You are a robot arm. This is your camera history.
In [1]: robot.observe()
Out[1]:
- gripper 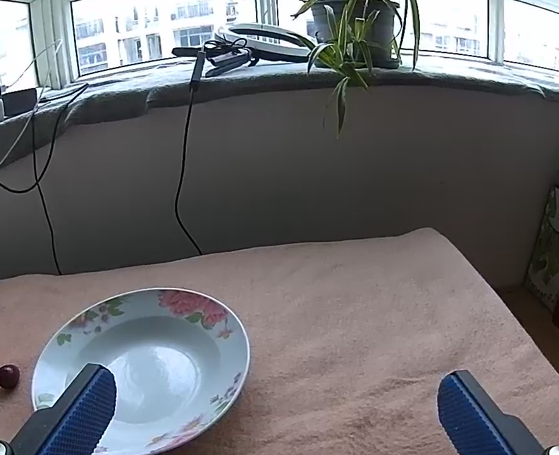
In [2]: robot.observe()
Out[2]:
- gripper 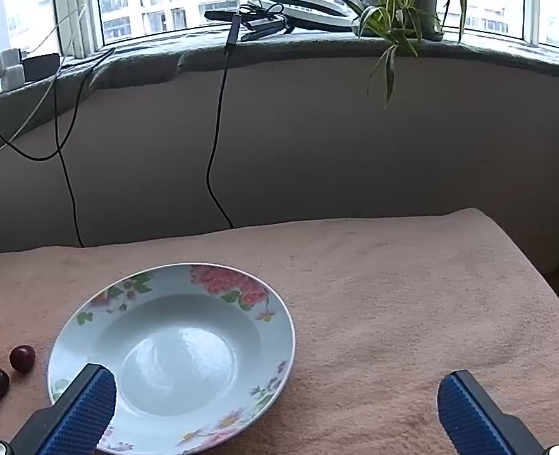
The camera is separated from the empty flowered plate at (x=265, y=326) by 27.1 centimeters.
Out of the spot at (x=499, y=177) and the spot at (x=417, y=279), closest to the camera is the spot at (x=417, y=279).
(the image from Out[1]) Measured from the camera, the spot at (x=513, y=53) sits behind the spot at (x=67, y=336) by 99.8 centimeters.
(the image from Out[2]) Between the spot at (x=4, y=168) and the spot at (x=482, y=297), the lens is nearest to the spot at (x=482, y=297).
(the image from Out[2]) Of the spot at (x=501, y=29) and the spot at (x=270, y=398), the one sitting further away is the spot at (x=501, y=29).
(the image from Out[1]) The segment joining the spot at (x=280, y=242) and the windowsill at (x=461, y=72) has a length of 42.0 centimeters.
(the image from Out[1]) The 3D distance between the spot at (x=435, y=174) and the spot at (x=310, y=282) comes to 34.3 centimeters.
